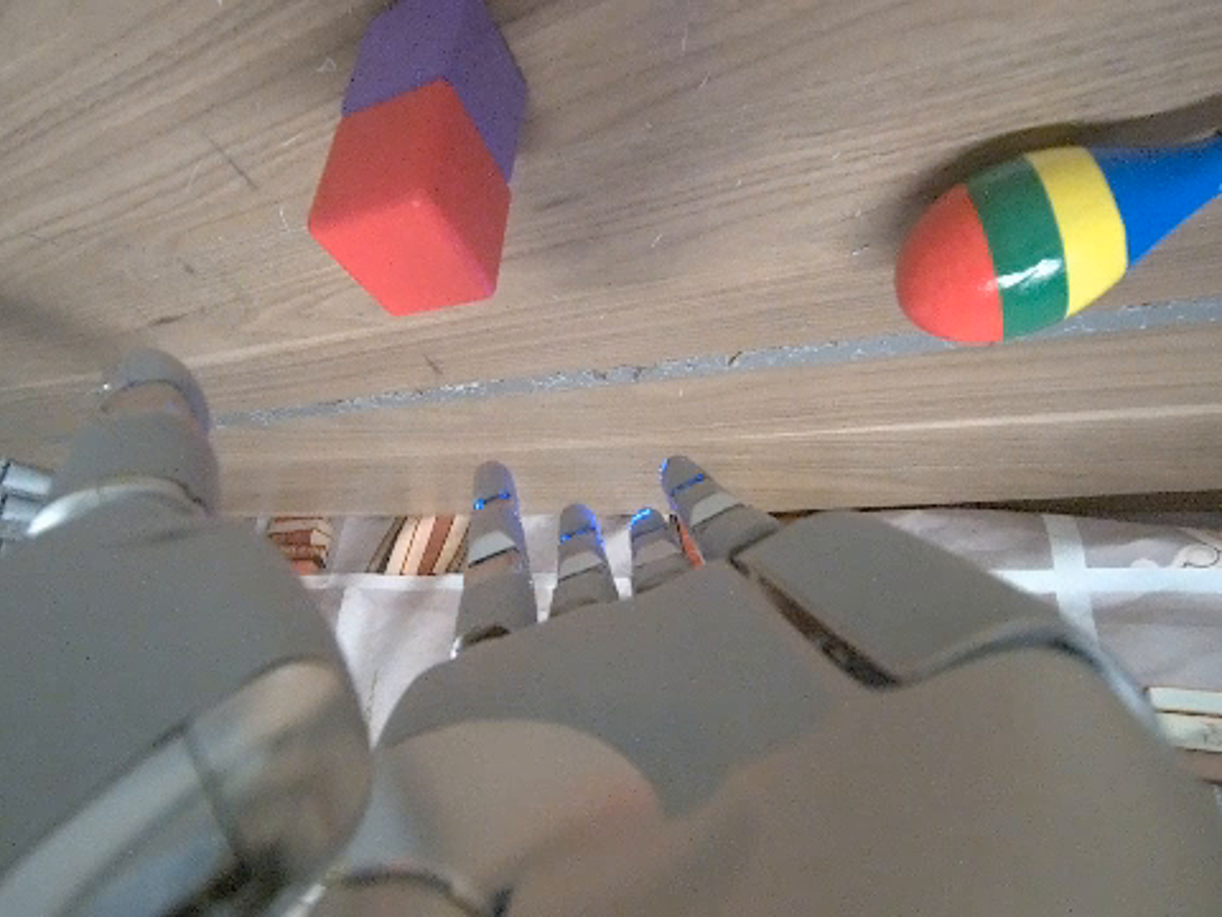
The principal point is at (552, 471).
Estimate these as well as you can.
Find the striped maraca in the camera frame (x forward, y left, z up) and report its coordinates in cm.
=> (18.1, -15.1, 7.1)
